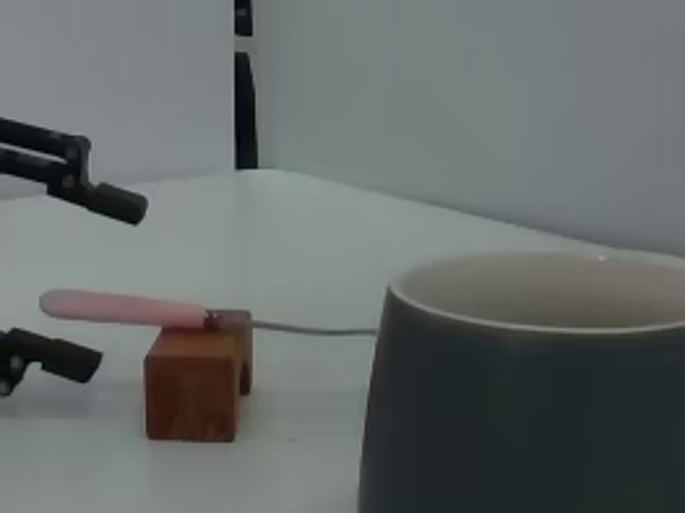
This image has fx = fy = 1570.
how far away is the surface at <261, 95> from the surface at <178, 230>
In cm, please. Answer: 20.0 cm
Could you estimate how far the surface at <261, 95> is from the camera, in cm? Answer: 102.6 cm
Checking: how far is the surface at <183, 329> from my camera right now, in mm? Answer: 545 mm
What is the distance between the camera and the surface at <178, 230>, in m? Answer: 0.853 m
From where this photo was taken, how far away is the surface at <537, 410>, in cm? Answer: 33.7 cm
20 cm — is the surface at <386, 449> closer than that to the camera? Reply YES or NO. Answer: NO
